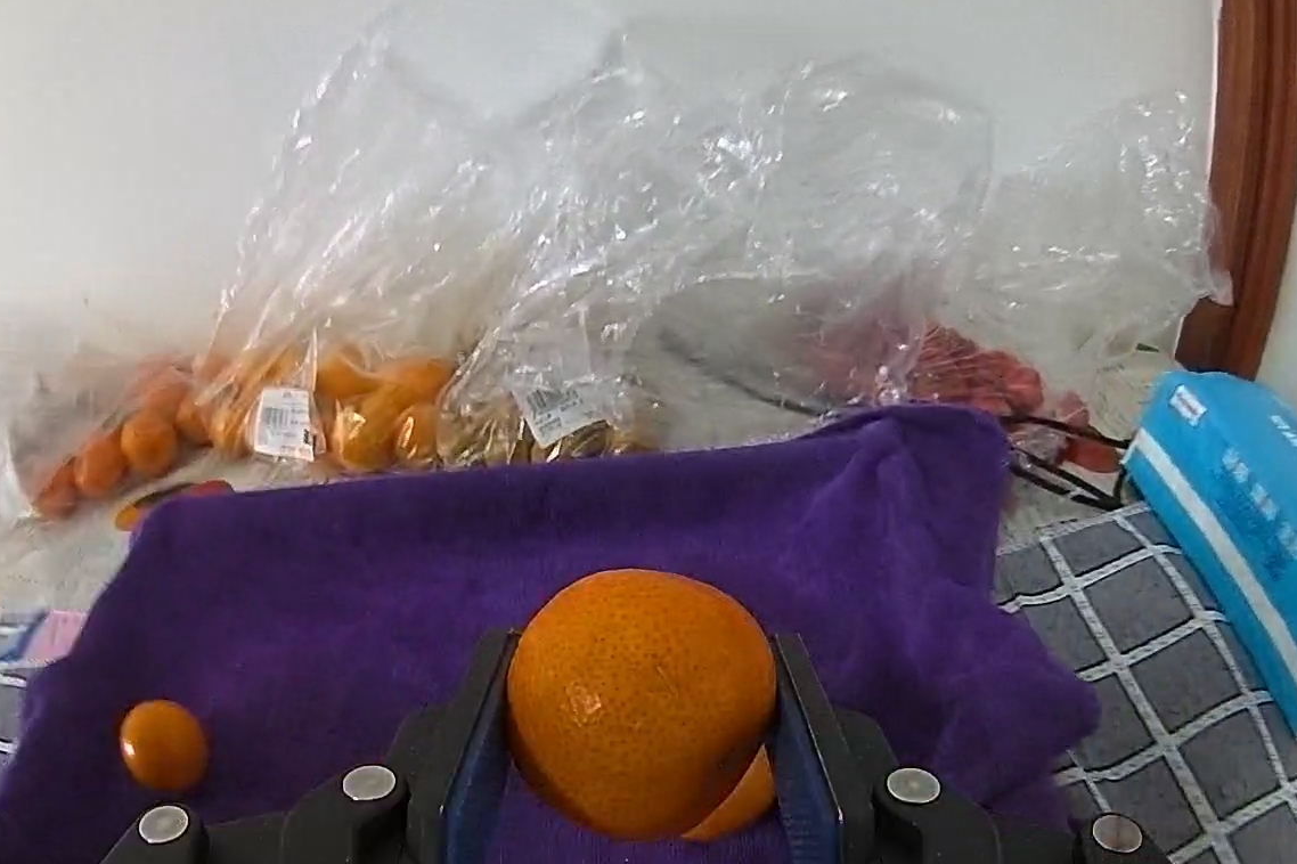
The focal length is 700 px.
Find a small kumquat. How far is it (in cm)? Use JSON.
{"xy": [164, 741], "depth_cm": 18.2}
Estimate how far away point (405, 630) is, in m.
0.254
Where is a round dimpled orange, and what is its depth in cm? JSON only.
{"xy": [641, 701], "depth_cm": 9.0}
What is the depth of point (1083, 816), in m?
0.157
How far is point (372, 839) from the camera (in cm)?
6.7
